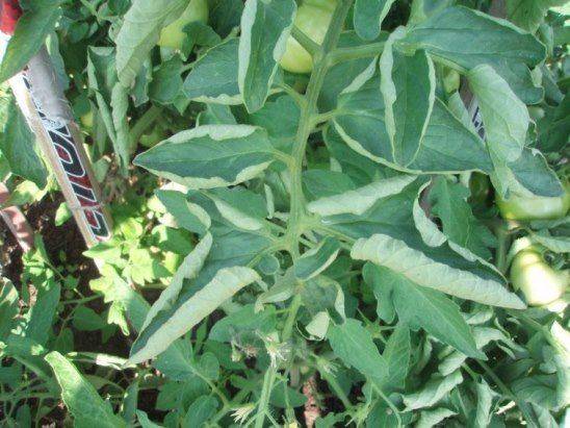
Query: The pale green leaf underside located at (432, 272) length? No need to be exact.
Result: Judging from the image, the pale green leaf underside located at (432, 272) is about 11 cm long.
